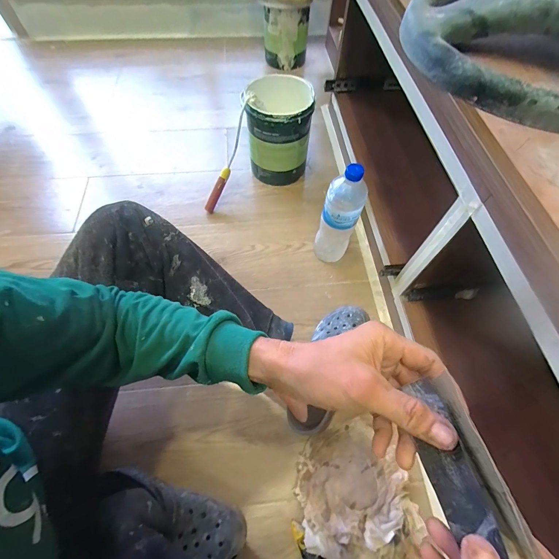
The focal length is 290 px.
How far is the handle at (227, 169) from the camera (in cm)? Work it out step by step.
Edges: (252, 94), (209, 213)
Physical size: about 31.6 cm
Apparent size = sqrt((252 - 209)^2 + (213 - 94)^2) = 127 px
Distance = focal length * physical size / apparent size = 290 * 31.6 / 127 = 72.2 cm
